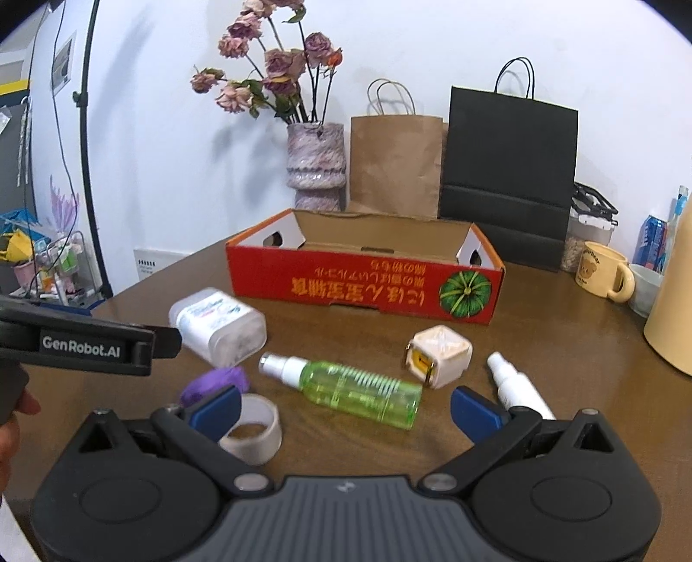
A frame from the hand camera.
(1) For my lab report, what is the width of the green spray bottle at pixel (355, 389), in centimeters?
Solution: About 3.4 cm, judging by the image.
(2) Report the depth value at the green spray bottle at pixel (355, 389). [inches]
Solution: Around 8.7 in.
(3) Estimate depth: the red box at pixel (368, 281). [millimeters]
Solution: 357 mm.
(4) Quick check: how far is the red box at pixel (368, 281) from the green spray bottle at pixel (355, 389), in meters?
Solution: Close to 0.163 m.
